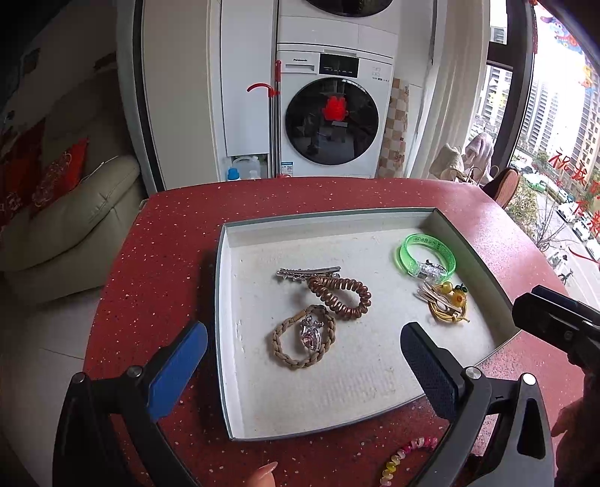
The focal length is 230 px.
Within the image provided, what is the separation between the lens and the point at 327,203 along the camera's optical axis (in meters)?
0.346

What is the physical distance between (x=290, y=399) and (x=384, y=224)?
0.239 meters

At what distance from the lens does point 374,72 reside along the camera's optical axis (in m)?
0.846

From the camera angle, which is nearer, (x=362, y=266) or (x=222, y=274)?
(x=222, y=274)

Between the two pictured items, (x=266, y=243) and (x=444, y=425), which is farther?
(x=266, y=243)

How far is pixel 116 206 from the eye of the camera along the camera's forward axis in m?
0.606

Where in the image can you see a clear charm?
[310,335]

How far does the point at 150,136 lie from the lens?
68.5 centimetres

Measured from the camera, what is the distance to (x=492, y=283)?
0.203m

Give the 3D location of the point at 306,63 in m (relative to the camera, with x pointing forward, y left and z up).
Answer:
(0.794, -0.020, 0.890)

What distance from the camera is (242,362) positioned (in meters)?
0.173

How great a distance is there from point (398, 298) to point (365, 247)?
0.079m

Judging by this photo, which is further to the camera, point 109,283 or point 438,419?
point 109,283

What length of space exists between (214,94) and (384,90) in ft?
2.746

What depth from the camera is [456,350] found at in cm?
17.7

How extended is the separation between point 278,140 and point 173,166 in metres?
0.474

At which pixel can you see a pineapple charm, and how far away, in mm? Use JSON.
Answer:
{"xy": [448, 304], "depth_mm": 211}

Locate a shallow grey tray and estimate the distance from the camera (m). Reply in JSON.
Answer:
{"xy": [222, 300], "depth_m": 0.191}

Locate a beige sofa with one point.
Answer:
(68,217)

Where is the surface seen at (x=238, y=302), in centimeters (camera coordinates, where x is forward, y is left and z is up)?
(21.5, 6.2, -4.5)

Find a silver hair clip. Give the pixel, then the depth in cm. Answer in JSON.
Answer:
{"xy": [308, 272], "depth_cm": 23.4}

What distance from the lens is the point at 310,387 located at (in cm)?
16.1

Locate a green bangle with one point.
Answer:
(426, 257)
